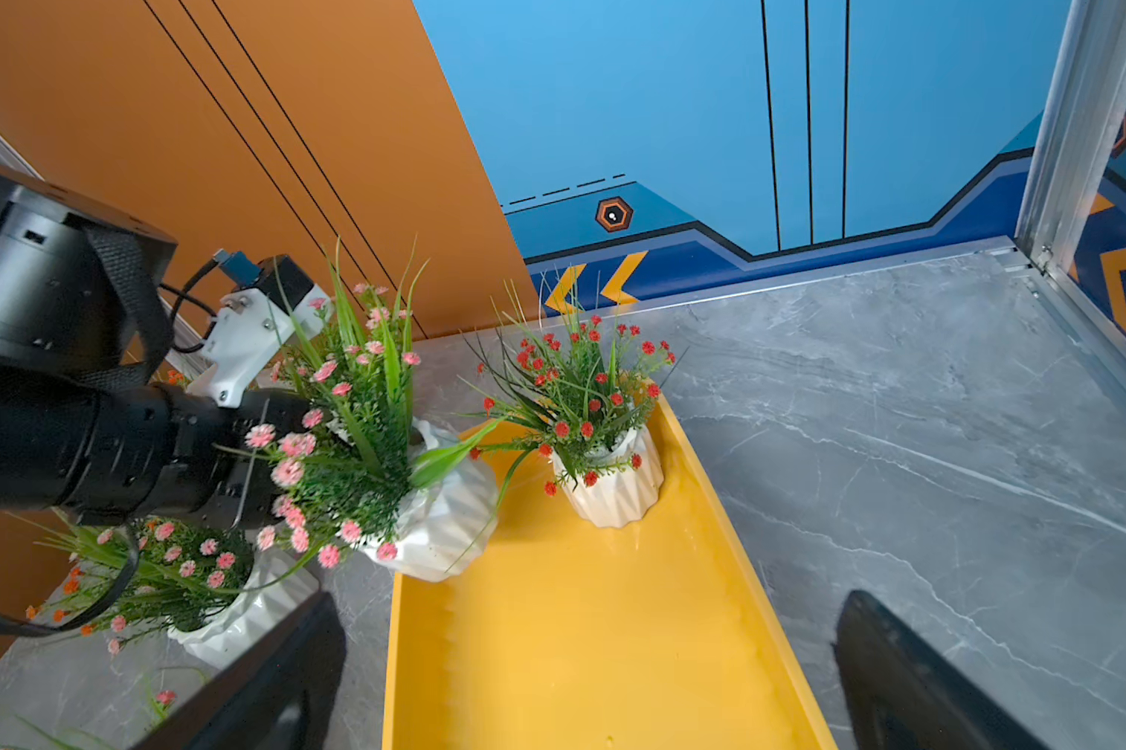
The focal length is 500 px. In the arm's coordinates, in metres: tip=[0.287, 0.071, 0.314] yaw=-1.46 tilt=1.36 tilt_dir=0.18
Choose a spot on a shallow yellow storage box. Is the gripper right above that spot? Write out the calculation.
Shallow yellow storage box: pixel (600, 661)
Spot straight below the gripper: below the image
Error right in the image ≈ -0.087 m
Error up in the image ≈ 0.103 m
Image right, in the arm's axes = (cos(yaw), sin(yaw)) = (cos(-1.46), sin(-1.46)) = (0.111, -0.994)
Image up, in the arm's axes = (-sin(yaw), cos(yaw)) = (0.994, 0.111)
Move = error right · image right + error up · image up = -0.087 · (0.111, -0.994) + 0.103 · (0.994, 0.111) = (0.093, 0.098) m
Target = tip + move = (0.287, 0.071) + (0.093, 0.098) = (0.380, 0.169) m
Distance to move = √(0.093² + 0.098²) = 0.135 m
Lined up (within 0.02 m)? 0.135 ≥ 0.02, so no
